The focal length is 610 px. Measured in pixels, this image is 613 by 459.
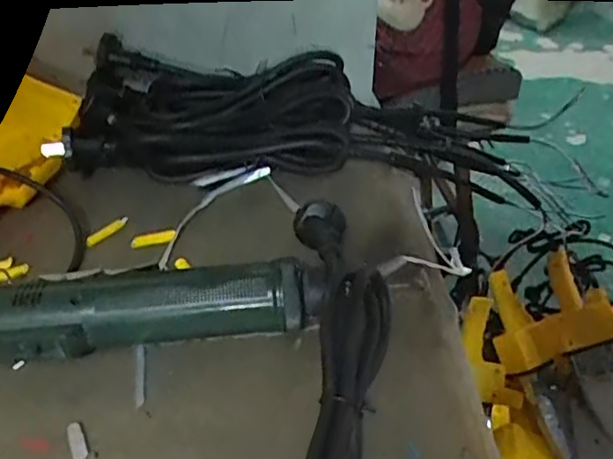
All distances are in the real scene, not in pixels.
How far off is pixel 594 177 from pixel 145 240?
1451mm

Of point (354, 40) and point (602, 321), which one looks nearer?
point (354, 40)

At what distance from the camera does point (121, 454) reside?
0.30 meters

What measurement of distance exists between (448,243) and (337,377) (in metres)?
1.21

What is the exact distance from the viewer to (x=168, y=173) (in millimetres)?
468

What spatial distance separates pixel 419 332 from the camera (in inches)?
13.69

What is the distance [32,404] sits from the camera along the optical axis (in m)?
0.33

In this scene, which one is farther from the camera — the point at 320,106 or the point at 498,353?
the point at 498,353

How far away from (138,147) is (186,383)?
20.3 centimetres

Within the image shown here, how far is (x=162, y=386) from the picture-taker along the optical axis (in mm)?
332

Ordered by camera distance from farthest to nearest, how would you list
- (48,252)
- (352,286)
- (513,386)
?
(513,386) > (48,252) > (352,286)

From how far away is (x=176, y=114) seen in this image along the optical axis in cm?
47.9

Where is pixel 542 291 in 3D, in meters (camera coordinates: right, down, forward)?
(0.451, 0.118, 1.162)

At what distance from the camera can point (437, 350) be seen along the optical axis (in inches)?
13.51

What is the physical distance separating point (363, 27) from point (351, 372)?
0.32 metres

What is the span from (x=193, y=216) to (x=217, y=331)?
0.403 ft

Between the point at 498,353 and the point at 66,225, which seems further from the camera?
the point at 498,353

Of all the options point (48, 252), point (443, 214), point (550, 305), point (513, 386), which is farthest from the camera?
point (443, 214)

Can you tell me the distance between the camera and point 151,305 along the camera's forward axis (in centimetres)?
33.3

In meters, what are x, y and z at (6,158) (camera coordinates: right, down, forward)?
(-0.268, -0.063, 0.544)

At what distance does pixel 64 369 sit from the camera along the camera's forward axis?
13.52 inches

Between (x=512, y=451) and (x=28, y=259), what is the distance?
747 millimetres

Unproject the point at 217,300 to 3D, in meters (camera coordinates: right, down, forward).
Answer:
(-0.049, 0.039, 0.337)
